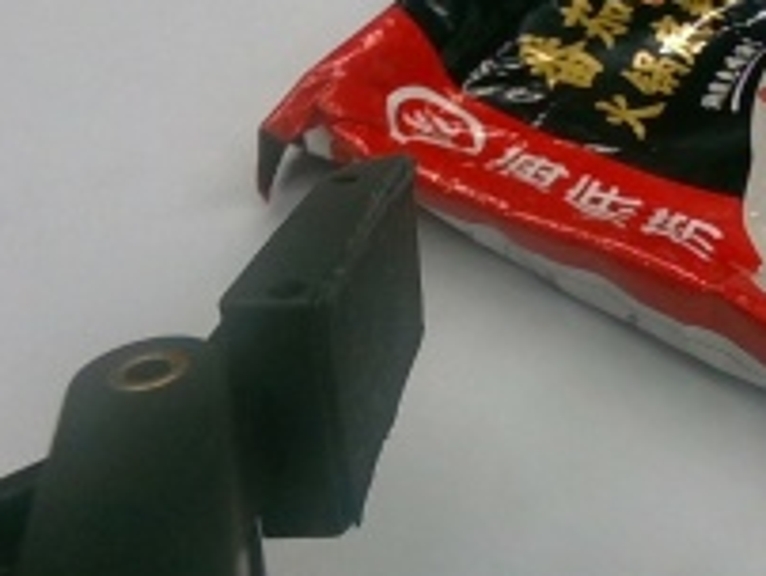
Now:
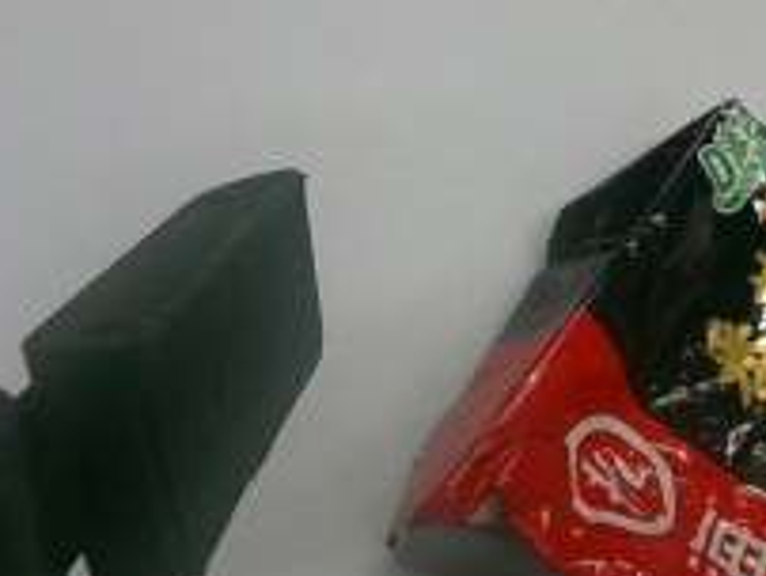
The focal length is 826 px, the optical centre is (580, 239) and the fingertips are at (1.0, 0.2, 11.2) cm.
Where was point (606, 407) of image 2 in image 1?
[425, 82]
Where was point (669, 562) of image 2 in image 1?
[474, 169]
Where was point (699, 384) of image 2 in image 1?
[511, 76]
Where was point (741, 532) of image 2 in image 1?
[538, 159]
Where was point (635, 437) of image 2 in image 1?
[452, 107]
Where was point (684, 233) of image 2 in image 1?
out of view
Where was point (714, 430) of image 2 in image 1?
[523, 103]
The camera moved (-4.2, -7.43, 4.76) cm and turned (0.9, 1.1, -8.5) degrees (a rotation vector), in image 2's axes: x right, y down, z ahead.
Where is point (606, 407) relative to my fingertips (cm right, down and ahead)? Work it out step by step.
Same point in image 1: (425, 82)
Lens distortion: small
Without the rotation = (425, 82) rotated by (-0.9, -1.1, 8.5) degrees = (433, 72)
Disparity in y = 72 - 407 = -335 px
Pixels from centre = 72 - 239 = -167 px
Depth = (focal length * move down - pixels from centre * move ahead) / disparity = (826 * (-7.43) - (-167) * 4.76) / (-335) = (-6137.18 - (-794.92)) / (-335) = -5342.26 / (-335) = 15.9 cm
Right of the camera = (x - centre x) * depth / focal length = (606 - 580) * 15.9 / 826 = 0.5 cm
Down from the camera = (y - centre y) * depth / focal length = (407 - 239) * 15.9 / 826 = 3.2 cm
From the fingertips = (right, down, depth) - fingertips = (0.5, 3.2, 15.9) - (1.0, 0.2, 11.2) = (-0.5, 3.0, 4.7) cm
Would the fingertips close on that exact spot? no
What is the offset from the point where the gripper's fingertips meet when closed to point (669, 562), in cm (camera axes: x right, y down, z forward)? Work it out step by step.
Same point in image 1: (474, 169)
Lens distortion: small
Without the rotation = (474, 169) rotated by (-0.9, -1.1, 8.5) degrees = (469, 166)
Disparity in y = 166 - 562 = -396 px
Pixels from centre = 166 - 239 = -73 px
Depth = (focal length * move down - pixels from centre * move ahead) / disparity = (826 * (-7.43) - (-73) * 4.76) / (-396) = (-6137.18 - (-347.48)) / (-396) = -5789.7 / (-396) = 14.6 cm
Right of the camera = (x - centre x) * depth / focal length = (669 - 580) * 14.6 / 826 = 1.6 cm
Down from the camera = (y - centre y) * depth / focal length = (562 - 239) * 14.6 / 826 = 5.7 cm
From the fingertips = (right, down, depth) - fingertips = (1.6, 5.7, 14.6) - (1.0, 0.2, 11.2) = (0.6, 5.5, 3.4) cm
Would the fingertips close on that exact spot? no
